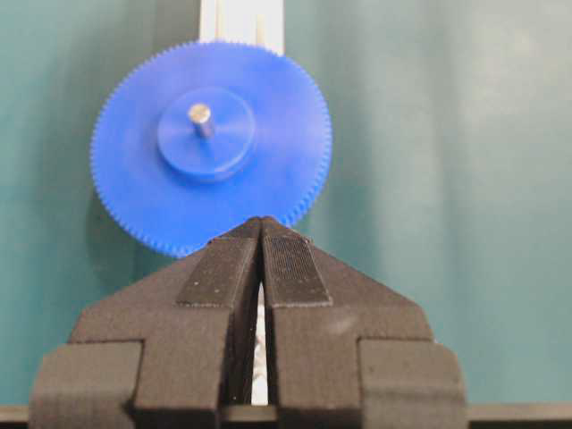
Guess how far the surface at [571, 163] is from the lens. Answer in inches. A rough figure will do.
Approximately 15 in.
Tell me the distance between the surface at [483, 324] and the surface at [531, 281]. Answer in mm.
approx 43 mm
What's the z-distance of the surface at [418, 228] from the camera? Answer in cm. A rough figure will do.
That's 38 cm.
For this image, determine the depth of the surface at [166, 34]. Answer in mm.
Depth: 462 mm.
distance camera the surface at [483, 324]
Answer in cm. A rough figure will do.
I'd estimate 35 cm.
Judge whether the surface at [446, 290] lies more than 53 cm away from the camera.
no
